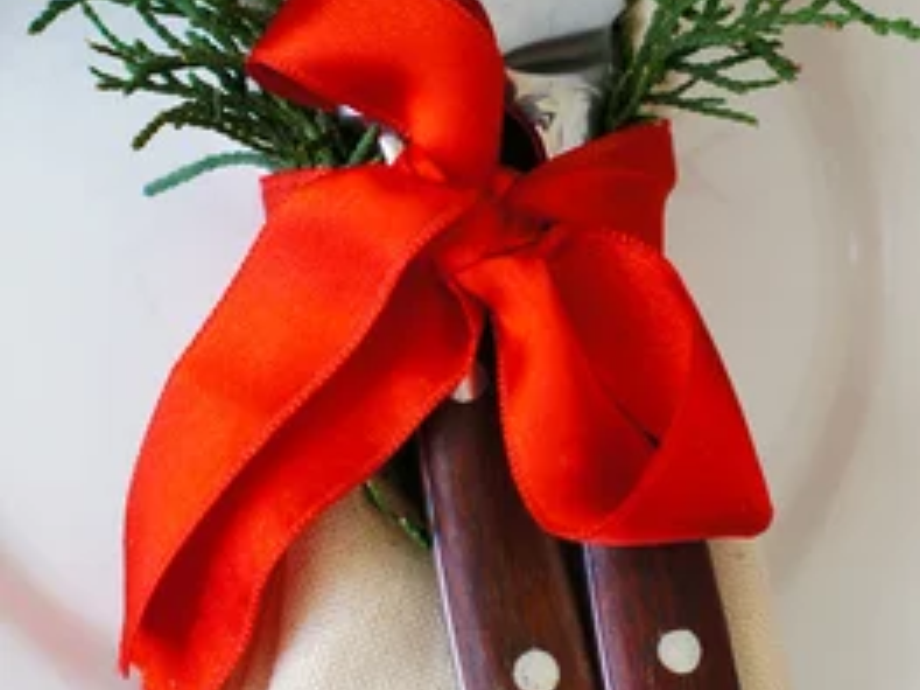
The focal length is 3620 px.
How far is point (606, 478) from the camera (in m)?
0.457
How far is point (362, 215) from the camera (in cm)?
45.9
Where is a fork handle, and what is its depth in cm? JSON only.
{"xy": [519, 667], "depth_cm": 45.7}
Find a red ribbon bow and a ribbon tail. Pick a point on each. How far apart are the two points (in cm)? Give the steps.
Red ribbon bow: at (418, 327), depth ≈ 46.2 cm
Ribbon tail: at (285, 422), depth ≈ 45.6 cm
Offset in the image plane ≈ 2.0 cm
Depth offset = 46.2 − 45.6 = 0.6 cm
Total distance = √(offset in the image plane² + depth offset²) = √(2.0² + 0.6²) = 2.1 cm
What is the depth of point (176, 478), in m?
0.461
